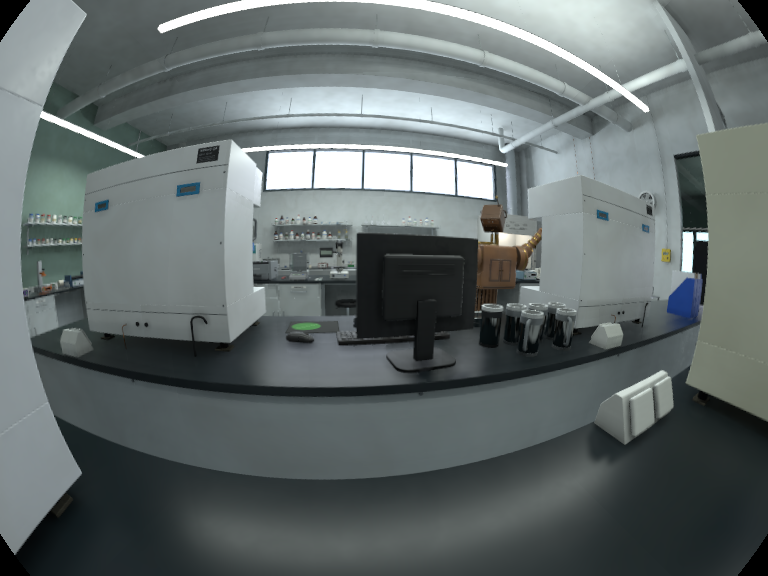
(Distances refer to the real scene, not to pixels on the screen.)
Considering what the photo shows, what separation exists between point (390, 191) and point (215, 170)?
535.8cm

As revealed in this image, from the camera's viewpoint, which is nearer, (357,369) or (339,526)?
(339,526)

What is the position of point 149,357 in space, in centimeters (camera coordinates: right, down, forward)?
(-80.2, 23.8, 67.7)

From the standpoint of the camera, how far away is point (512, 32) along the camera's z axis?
1.22 meters

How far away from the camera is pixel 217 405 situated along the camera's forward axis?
66.2cm

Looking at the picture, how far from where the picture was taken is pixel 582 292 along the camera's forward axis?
3.172 feet

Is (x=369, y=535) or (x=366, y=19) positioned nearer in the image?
(x=369, y=535)

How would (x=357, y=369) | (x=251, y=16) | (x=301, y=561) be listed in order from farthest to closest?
(x=251, y=16) > (x=357, y=369) > (x=301, y=561)

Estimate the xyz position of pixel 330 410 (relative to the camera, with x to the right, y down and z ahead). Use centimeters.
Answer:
(-15.1, 34.6, 71.3)

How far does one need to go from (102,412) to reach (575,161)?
6.83 metres

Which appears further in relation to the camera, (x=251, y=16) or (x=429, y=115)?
(x=429, y=115)

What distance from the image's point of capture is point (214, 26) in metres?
1.73

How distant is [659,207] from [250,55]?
247.07 inches

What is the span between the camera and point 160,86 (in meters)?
2.38

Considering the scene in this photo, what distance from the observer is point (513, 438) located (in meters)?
0.84

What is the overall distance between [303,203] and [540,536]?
6.04 metres

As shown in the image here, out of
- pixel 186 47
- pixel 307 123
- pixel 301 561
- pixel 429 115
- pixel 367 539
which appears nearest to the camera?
pixel 301 561

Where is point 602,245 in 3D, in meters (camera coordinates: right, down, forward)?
(0.988, -0.192, 0.958)

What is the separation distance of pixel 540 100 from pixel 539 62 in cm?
93.4

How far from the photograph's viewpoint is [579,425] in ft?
2.97

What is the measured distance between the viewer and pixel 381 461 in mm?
764

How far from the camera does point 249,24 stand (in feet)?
6.19

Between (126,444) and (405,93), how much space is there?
536.1 cm
